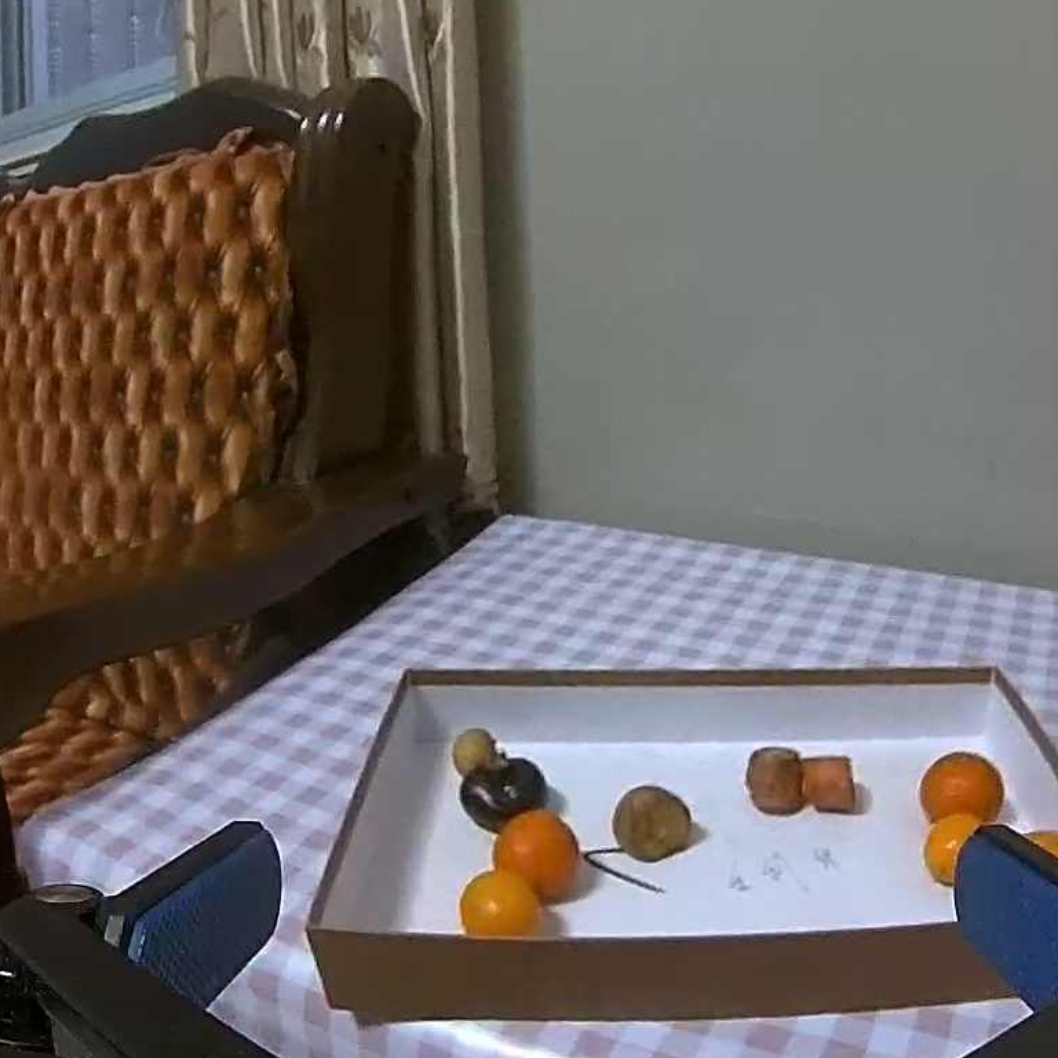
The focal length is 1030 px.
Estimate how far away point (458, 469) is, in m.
0.917
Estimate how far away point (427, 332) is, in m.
0.899
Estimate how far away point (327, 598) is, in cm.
78.7
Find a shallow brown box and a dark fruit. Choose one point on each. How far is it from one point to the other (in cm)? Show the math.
Shallow brown box: pixel (725, 941), depth ≈ 35.7 cm
Dark fruit: pixel (510, 785), depth ≈ 48.6 cm
Gap in the image plane ≈ 9.6 cm
Depth gap = 48.6 - 35.7 = 12.9 cm
Straight-line distance = sqrt(gap in the image plane^2 + depth gap^2) = sqrt(9.6^2 + 12.9^2) = 16.1 cm
